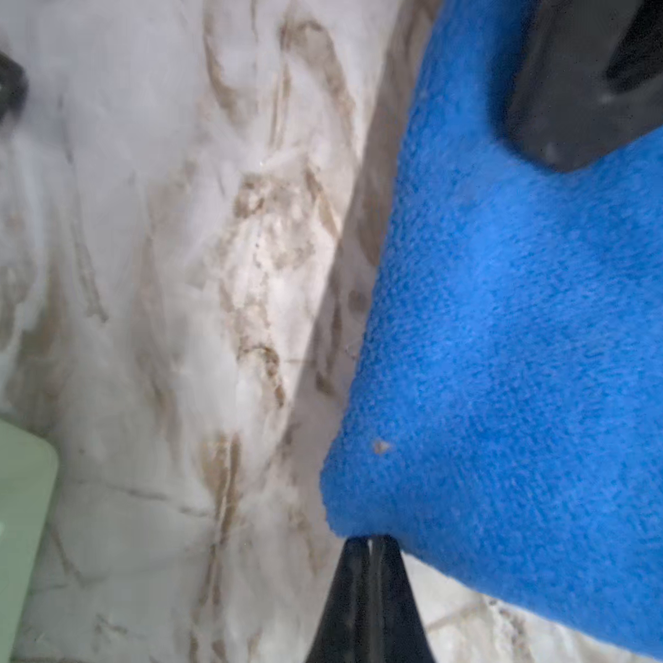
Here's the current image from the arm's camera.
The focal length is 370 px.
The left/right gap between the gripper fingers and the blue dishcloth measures 5.4 centimetres right.
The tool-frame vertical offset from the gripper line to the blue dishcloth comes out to 4.5 centimetres up.
